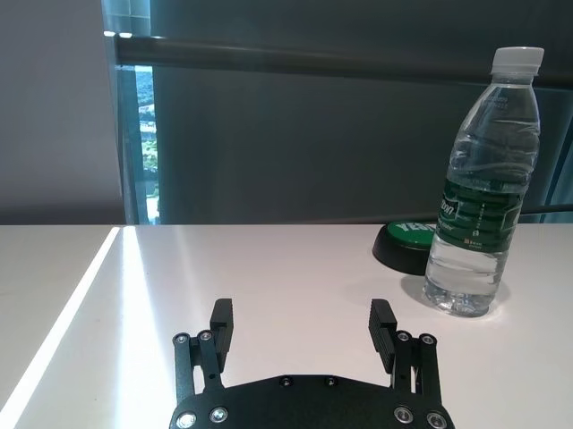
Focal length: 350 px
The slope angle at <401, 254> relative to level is 81 deg.
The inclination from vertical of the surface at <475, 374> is 90 deg.
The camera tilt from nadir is 69 deg.
